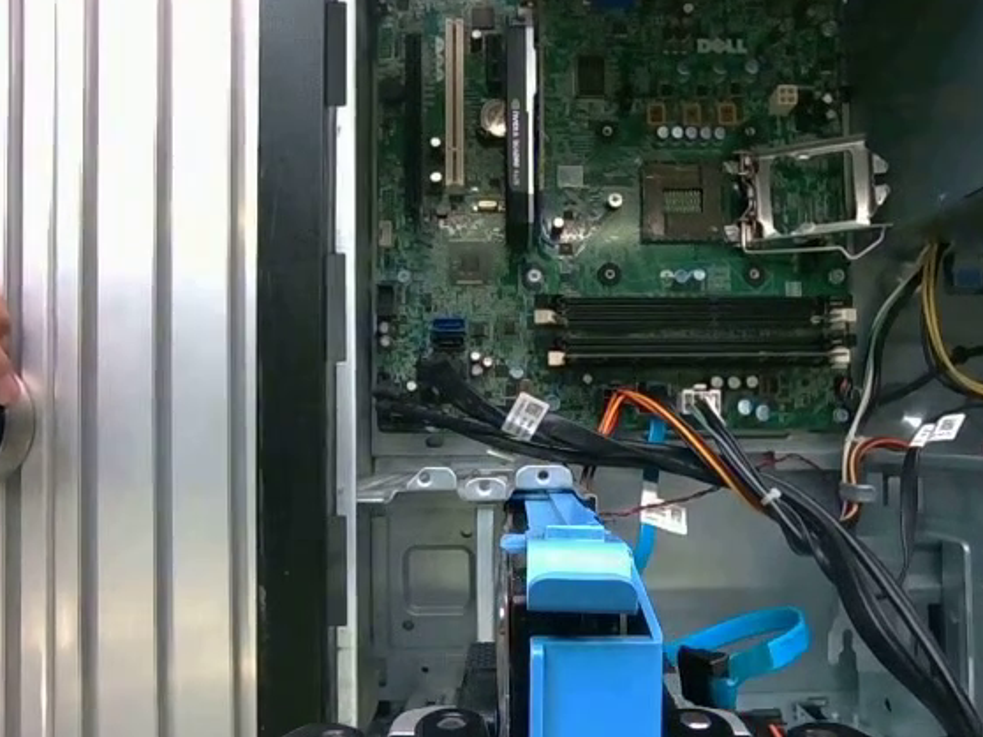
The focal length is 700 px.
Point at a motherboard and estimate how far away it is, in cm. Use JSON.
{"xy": [580, 126], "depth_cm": 36.2}
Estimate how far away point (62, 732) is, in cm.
36.3
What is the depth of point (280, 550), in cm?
19.5
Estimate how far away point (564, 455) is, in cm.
29.6
